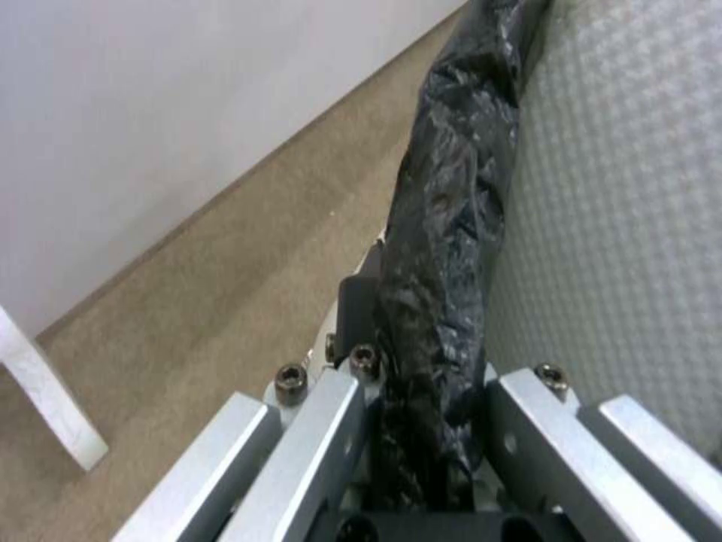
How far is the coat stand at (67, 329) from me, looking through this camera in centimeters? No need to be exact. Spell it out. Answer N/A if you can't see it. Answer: N/A
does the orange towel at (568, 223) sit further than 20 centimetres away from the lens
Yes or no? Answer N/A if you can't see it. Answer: N/A
